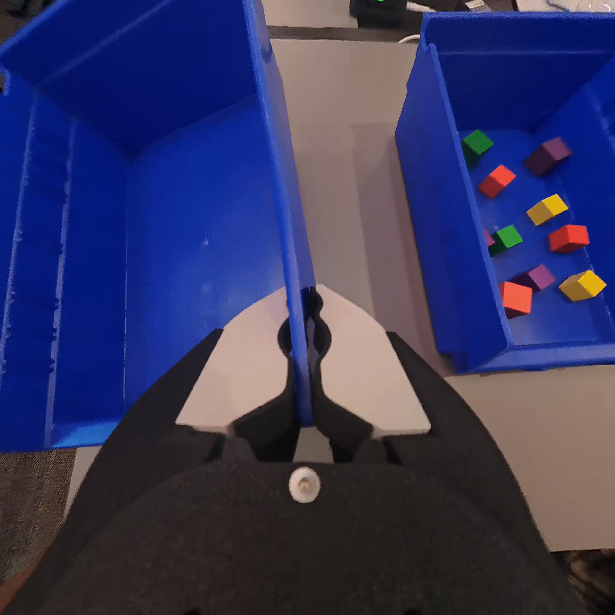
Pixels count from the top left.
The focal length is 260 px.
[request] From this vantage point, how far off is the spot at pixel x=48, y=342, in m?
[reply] It's 0.186 m away.
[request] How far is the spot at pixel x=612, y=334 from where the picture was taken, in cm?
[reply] Maybe 25.7 cm.
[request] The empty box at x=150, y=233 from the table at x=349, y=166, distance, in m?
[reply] roughly 0.226 m
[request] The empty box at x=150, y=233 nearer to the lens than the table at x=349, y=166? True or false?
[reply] True
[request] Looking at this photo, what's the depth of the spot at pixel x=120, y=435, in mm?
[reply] Close to 60 mm.
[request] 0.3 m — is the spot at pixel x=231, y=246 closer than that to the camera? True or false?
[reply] True
